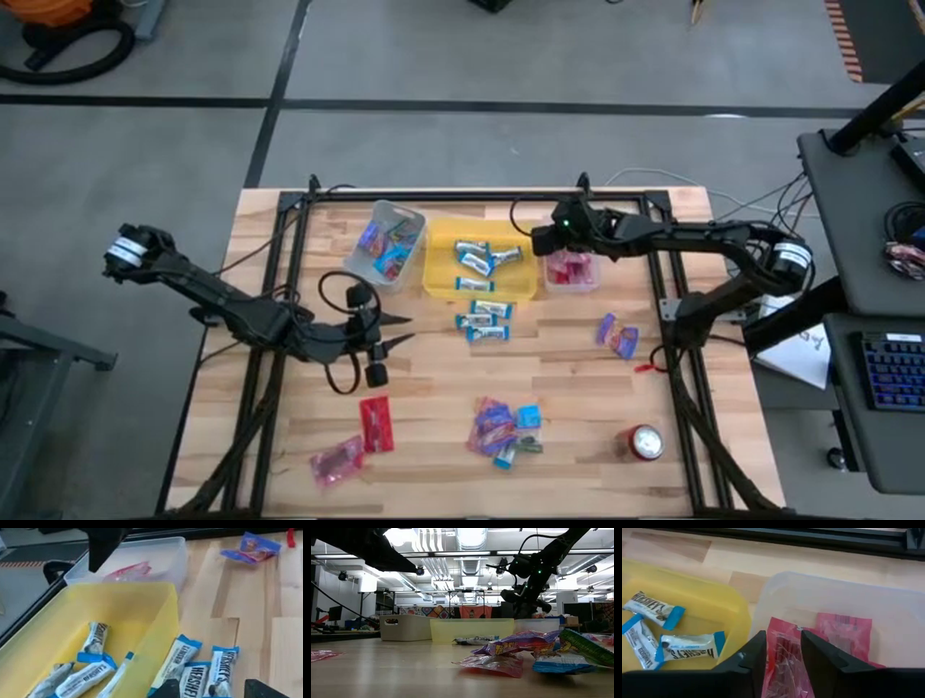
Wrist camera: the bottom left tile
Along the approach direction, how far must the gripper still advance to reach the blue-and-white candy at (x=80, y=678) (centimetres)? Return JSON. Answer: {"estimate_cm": 22.1}
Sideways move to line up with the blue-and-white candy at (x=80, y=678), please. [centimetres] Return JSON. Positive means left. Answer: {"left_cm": 14.1}
